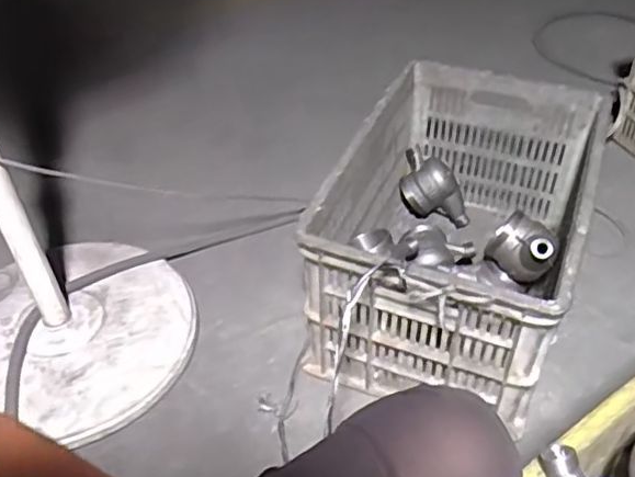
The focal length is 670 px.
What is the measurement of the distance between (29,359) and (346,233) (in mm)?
474

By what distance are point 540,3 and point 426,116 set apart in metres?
0.859

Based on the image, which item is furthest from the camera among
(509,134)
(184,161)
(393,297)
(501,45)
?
(501,45)

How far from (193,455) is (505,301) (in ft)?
1.519

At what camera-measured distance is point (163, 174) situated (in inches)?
51.96

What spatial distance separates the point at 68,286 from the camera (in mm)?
1002

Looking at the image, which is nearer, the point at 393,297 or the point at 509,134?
the point at 393,297

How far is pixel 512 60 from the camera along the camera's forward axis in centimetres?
178.6

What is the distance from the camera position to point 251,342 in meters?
1.005

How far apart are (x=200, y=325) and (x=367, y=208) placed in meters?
0.312

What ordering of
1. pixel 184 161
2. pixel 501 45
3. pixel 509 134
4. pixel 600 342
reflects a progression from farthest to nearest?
pixel 501 45, pixel 184 161, pixel 509 134, pixel 600 342

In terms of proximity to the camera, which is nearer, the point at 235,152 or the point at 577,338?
the point at 577,338

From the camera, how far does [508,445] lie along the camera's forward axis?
389 millimetres

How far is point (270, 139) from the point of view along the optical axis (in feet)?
4.480

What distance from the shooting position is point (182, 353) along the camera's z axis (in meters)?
0.956

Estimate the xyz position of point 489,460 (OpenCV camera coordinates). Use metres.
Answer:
(0.100, 0.128, 0.388)

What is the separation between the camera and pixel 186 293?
3.388ft

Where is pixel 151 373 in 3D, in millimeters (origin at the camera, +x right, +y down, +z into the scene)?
(-228, 186, 925)

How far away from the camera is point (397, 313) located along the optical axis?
2.625 ft

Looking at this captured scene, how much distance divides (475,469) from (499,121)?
2.518 feet

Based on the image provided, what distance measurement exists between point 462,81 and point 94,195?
666 mm

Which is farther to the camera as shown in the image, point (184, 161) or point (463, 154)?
point (184, 161)

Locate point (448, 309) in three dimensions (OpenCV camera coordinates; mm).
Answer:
(148, 81, 761)
